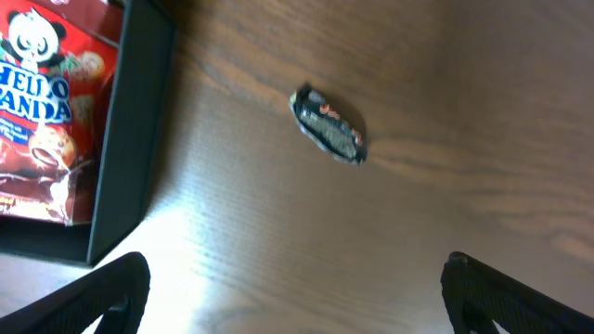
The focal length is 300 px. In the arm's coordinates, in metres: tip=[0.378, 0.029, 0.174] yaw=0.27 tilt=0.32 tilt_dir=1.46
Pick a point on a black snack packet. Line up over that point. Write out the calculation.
Black snack packet: pixel (325, 126)
Spot straight below the gripper: (270, 177)
Offset right in the image: about 0.045 m
Offset up in the image: about 0.047 m
Image right, in the arm's axes = (cos(yaw), sin(yaw)) = (cos(0.27), sin(0.27)) = (0.964, 0.267)
Image up, in the arm's axes = (-sin(yaw), cos(yaw)) = (-0.267, 0.964)
Move = offset right * image right + offset up * image up = 0.045 * (0.964, 0.267) + 0.047 * (-0.267, 0.964) = (0.031, 0.057) m
Goal = tip + move = (0.378, 0.029) + (0.031, 0.057) = (0.409, 0.086) m
Distance to move = sqrt(0.031^2 + 0.057^2) = 0.065 m
Lined up before the move (within 0.02 m)? 0.065 >= 0.02, so no
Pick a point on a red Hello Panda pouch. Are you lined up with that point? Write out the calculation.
Red Hello Panda pouch: pixel (58, 55)
Spot straight below the gripper: (270, 177)
Offset right in the image: about -0.123 m
Offset up in the image: about 0.086 m
Image right, in the arm's axes = (cos(yaw), sin(yaw)) = (cos(0.27), sin(0.27)) = (0.964, 0.267)
Image up, in the arm's axes = (-sin(yaw), cos(yaw)) = (-0.267, 0.964)
Move = offset right * image right + offset up * image up = -0.123 * (0.964, 0.267) + 0.086 * (-0.267, 0.964) = (-0.142, 0.050) m
Goal = tip + move = (0.378, 0.029) + (-0.142, 0.050) = (0.236, 0.079) m
Distance to move = sqrt((-0.142)^2 + 0.050^2) = 0.151 m
Lined up (within 0.02 m)? 0.151 >= 0.02, so no
